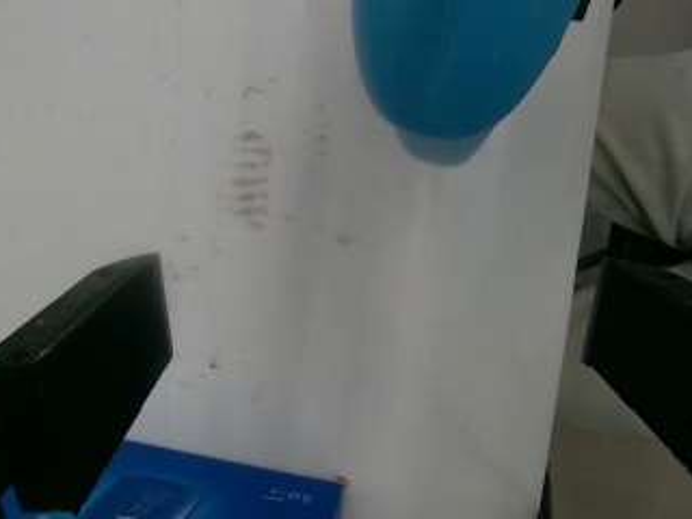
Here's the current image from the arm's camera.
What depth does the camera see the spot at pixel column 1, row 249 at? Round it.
39 centimetres.
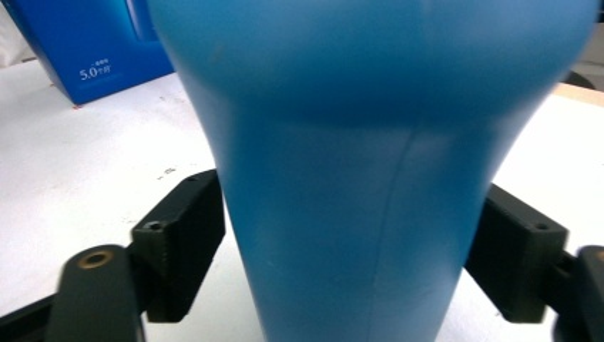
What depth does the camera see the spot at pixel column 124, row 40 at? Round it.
35 centimetres.
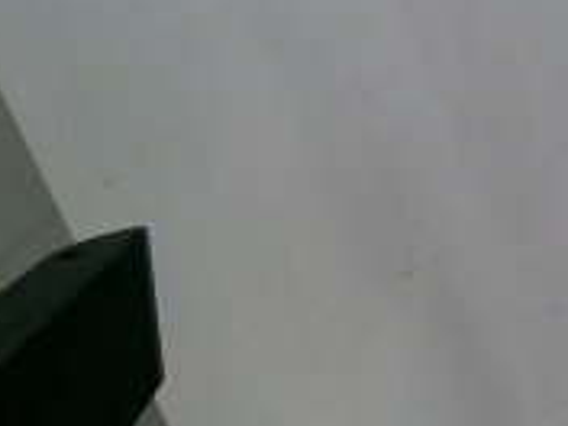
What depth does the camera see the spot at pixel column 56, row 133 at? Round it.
25 centimetres.
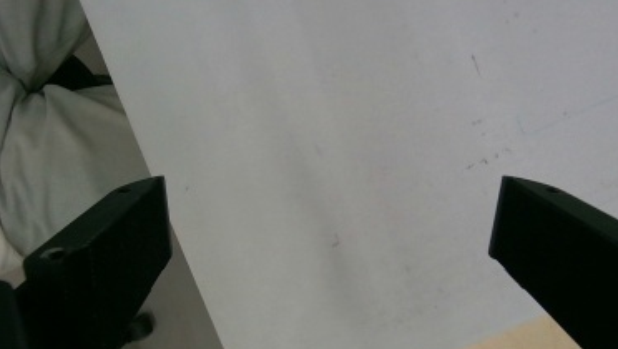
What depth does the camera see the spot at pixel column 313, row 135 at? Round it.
25 centimetres.
